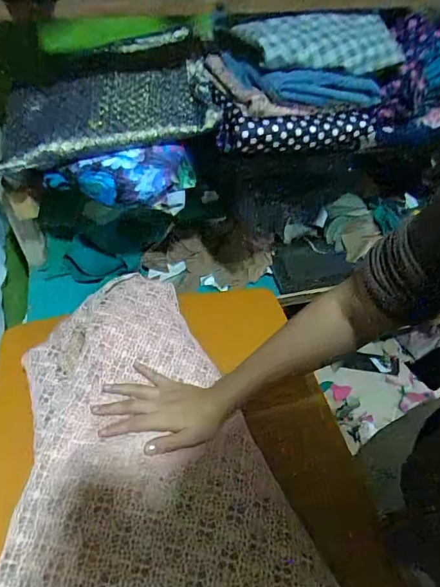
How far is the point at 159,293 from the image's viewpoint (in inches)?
25.19

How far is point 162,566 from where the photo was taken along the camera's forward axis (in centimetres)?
39.5

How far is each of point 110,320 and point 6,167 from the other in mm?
297

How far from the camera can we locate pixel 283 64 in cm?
61.6

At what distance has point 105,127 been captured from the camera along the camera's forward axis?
0.664 meters

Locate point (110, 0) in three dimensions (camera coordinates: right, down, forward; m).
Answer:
(-0.148, -0.395, 0.606)

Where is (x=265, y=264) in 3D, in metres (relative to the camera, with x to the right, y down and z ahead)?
(0.096, -0.061, 0.918)

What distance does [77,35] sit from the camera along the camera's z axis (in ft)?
2.277

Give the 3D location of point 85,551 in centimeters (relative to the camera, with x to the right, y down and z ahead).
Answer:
(-12.8, 24.6, 39.9)

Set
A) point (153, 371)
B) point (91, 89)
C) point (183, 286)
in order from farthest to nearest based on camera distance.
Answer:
point (183, 286), point (91, 89), point (153, 371)

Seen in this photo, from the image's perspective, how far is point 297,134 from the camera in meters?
0.674

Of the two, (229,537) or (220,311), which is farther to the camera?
(220,311)

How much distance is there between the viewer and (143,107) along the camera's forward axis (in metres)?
0.689

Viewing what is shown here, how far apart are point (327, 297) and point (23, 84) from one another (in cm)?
58.0

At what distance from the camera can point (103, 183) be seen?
67.5cm

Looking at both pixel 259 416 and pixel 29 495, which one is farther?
pixel 259 416

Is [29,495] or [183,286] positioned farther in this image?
[183,286]

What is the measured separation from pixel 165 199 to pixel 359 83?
0.344m

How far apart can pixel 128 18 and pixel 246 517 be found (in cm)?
68.0

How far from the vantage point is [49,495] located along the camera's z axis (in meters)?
0.439

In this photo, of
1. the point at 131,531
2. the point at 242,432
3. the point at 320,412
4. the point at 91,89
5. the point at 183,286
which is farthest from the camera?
the point at 183,286

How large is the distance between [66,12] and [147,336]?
1.501 feet

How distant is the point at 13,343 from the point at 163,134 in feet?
1.426
